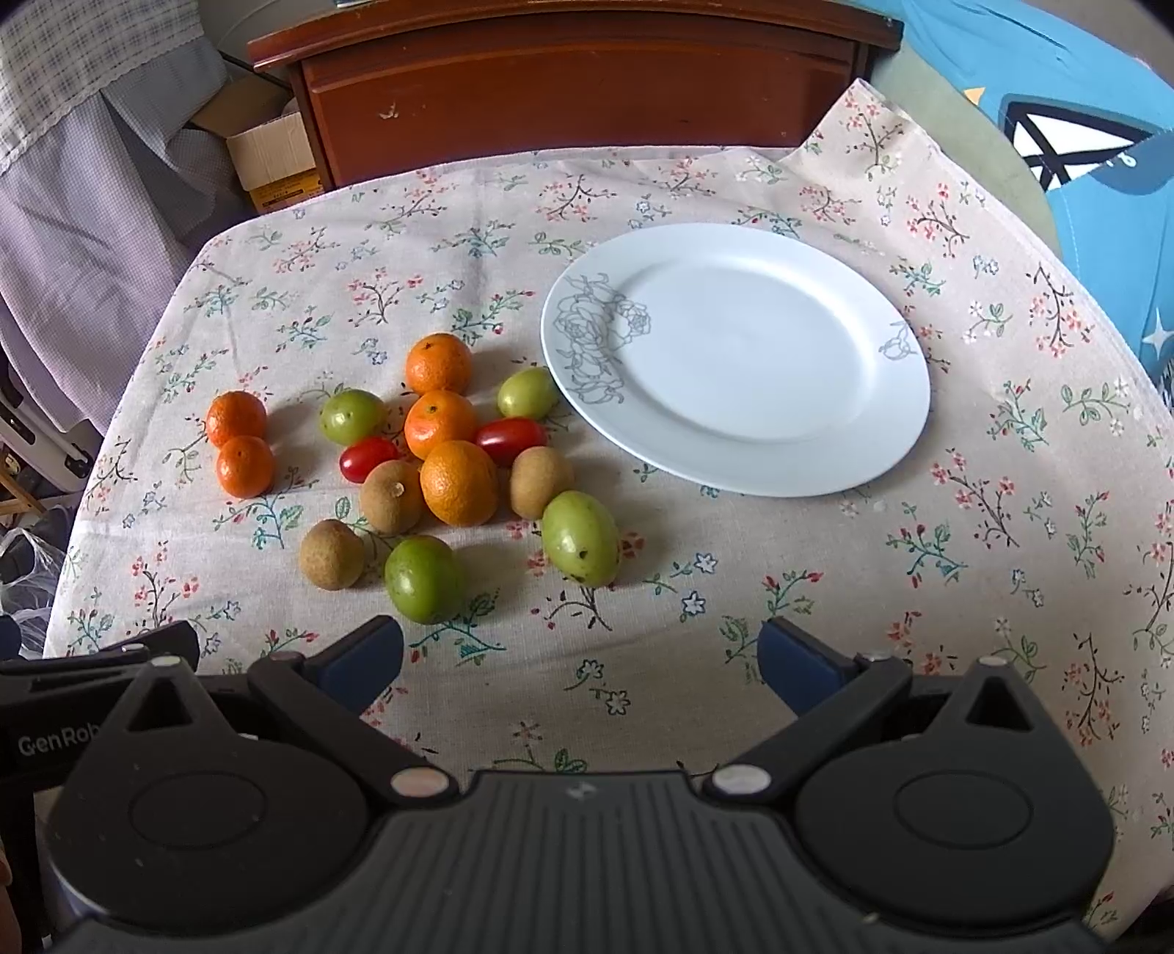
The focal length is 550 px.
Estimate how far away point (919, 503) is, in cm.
22.0
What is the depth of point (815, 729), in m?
0.065
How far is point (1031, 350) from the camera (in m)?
0.228
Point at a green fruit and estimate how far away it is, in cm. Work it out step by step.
Position in the image: (580, 538)
Opposite edges: (580, 492), (580, 583)
Size in pixels = 583 - 492 = 91 px
Actual size: about 3.3 cm
Distance = focal length * actual size / size in pixels = 550 * 3.3 / 91 = 19.9 cm
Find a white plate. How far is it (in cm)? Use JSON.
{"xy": [731, 356], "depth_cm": 26.4}
